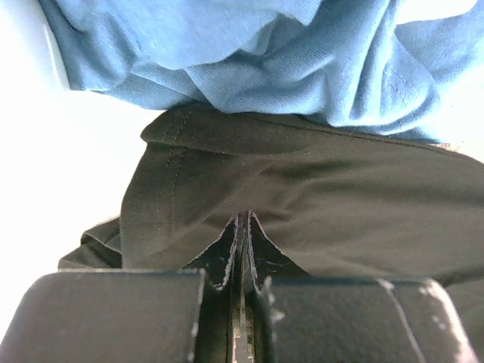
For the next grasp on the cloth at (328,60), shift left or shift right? Should be right.
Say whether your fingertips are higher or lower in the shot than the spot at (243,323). In the shot, the fingertips appear higher than the spot at (243,323).
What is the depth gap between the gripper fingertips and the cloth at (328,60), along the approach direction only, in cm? I'd say 0.7 centimetres.
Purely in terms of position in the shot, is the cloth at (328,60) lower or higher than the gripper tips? In the shot, the cloth at (328,60) appears higher than the gripper tips.
